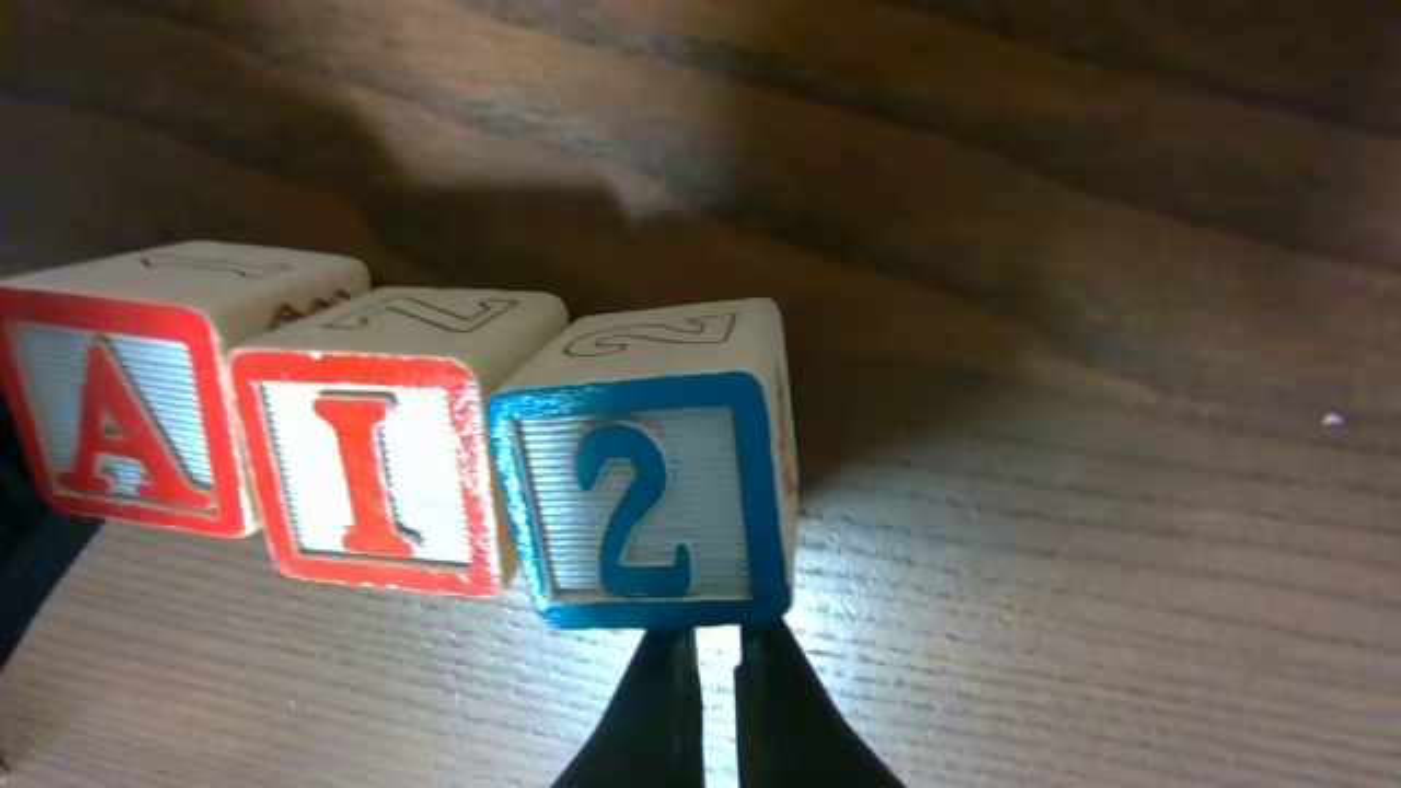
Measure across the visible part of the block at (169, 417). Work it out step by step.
True span ≈ 3.8 cm
Opposite edges: (158, 525), (189, 244)
Span in the image = √((189 - 158)² + (525 - 244)²) = 283 px
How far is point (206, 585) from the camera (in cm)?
13.1
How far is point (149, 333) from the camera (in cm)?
7.7
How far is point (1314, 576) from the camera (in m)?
0.098
